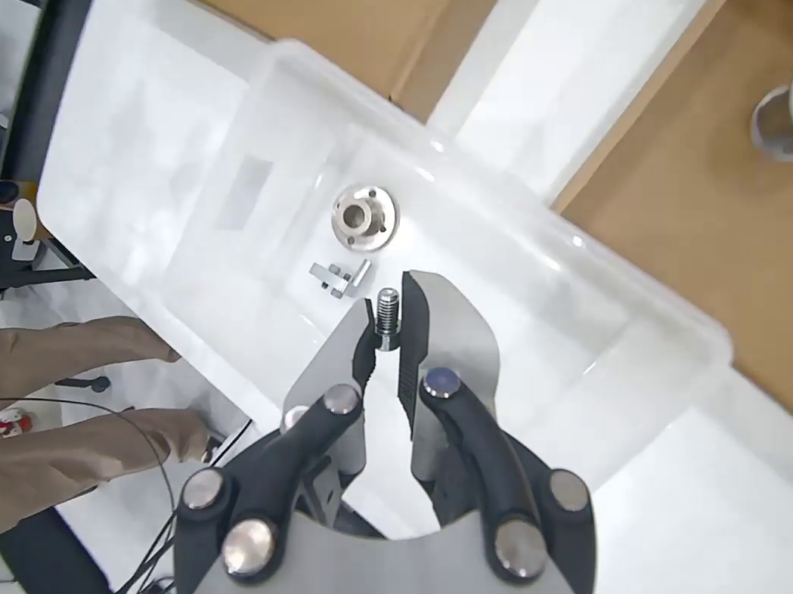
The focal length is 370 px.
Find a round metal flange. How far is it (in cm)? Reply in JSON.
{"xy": [366, 218], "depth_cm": 28.1}
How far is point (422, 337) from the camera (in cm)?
9.8
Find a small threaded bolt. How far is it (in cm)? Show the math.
Position in the image: (387, 316)
Endpoints: (387, 287), (387, 351)
Span in the image = 351 - 287 = 64 px
Physical span ≈ 2.1 cm
Depth = focal length · physical span / span in the image = 370 · 2.1 / 64 = 12.1 cm
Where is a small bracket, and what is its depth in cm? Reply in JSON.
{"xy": [339, 277], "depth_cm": 30.6}
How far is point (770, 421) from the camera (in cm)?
23.7
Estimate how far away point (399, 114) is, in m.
0.20
